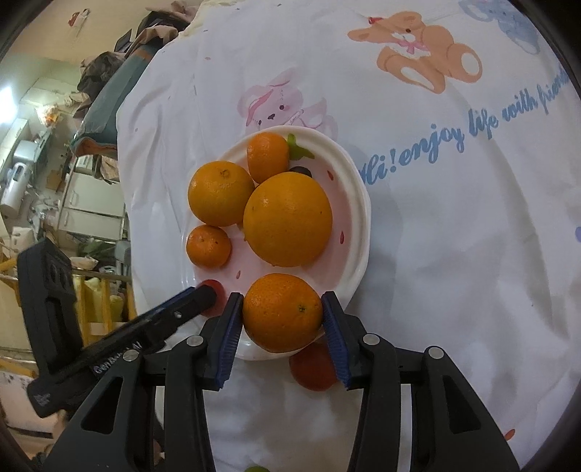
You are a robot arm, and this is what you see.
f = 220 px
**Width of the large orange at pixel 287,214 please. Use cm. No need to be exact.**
6 cm

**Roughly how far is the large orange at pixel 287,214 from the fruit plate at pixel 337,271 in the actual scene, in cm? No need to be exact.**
Looks like 5 cm.

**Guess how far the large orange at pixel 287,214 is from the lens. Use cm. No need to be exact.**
Its depth is about 13 cm.

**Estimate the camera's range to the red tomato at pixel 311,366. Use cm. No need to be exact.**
About 13 cm.

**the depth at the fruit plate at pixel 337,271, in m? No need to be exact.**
It's roughly 0.14 m from the lens.

